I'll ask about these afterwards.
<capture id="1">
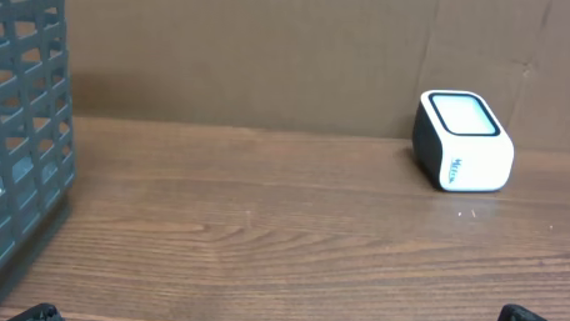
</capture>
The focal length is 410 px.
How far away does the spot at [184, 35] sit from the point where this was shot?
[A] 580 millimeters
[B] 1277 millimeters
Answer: A
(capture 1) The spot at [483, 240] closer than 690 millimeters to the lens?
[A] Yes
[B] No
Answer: A
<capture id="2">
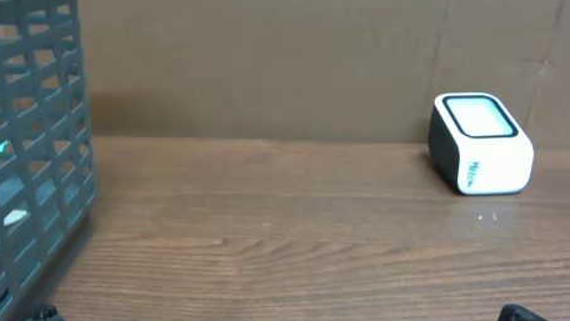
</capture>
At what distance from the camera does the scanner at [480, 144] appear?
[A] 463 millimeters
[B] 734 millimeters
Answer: A
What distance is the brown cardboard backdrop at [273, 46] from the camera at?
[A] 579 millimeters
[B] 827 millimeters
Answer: A
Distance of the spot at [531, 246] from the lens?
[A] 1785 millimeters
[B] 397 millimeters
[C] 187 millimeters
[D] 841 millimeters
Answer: B
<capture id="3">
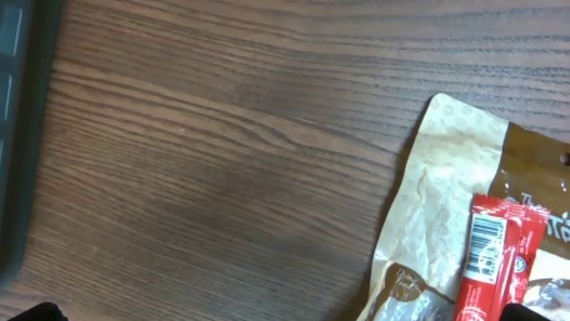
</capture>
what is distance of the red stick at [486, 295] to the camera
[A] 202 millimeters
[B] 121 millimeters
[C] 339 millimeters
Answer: A
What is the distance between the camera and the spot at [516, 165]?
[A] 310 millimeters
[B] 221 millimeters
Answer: B
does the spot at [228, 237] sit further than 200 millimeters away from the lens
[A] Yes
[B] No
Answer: A
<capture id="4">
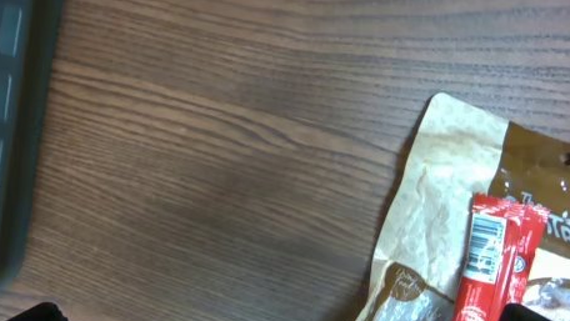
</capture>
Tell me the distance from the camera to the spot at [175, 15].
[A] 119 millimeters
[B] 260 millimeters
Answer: B
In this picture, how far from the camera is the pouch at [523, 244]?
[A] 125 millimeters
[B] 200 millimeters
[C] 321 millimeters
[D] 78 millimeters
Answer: B
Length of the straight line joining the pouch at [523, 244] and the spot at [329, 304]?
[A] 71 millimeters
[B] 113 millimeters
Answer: B
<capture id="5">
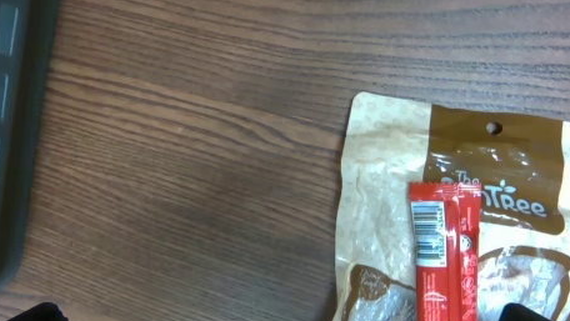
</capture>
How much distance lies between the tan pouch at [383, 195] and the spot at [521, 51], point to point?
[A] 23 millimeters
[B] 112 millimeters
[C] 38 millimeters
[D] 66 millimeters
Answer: B
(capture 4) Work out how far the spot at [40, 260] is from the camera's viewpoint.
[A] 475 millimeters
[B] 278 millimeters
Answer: B
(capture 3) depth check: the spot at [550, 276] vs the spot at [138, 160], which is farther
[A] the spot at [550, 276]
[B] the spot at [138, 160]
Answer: B
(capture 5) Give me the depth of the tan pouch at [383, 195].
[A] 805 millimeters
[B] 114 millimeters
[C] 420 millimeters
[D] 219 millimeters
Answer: D
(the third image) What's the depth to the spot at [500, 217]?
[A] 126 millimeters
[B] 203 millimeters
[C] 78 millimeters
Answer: B
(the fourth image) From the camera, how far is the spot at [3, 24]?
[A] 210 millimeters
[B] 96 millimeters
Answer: A
